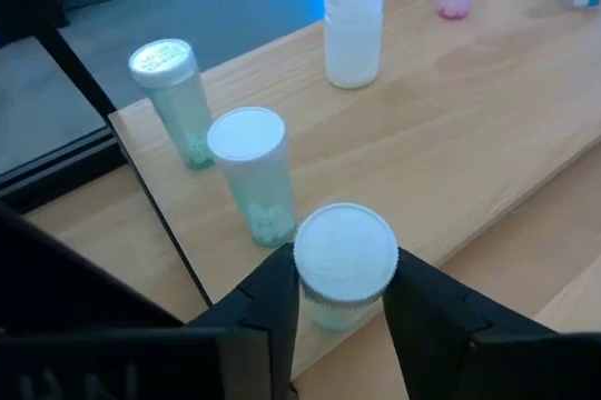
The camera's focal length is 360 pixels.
Prompt: i need the depth for the cap at [307, 277]
Response: 3.4 inches.

Prompt: From where this photo was taken, how far away is the pale greenish white-capped bottle at [345, 261]?
Response: 3.5 inches.

Prompt: To grasp the cap at [307, 277], what opening width is needed?
Response: 1.0 inches.

Prompt: How far from the camera would you say the white bottle at [352, 45] is?
Response: 8.1 inches.

